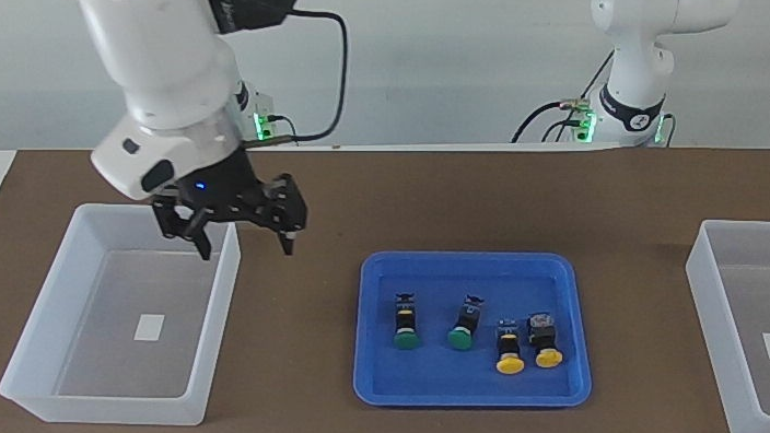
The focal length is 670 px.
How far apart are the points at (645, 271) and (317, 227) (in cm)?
54.7
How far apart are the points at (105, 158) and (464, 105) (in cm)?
149.6
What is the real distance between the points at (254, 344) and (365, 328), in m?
0.17
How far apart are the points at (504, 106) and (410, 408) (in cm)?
126.5
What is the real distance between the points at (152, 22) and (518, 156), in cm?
84.6
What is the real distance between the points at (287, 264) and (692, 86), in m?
1.42
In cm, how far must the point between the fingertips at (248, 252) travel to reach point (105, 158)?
20.9
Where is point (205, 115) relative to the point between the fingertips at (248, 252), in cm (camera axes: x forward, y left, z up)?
-20.1, -1.7, 10.5
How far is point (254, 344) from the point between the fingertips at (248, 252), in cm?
27.7
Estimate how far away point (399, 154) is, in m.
1.24
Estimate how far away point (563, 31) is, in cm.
176.9
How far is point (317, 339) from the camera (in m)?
1.00
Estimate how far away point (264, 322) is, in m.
1.02
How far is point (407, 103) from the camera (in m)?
1.95
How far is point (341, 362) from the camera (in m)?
0.98
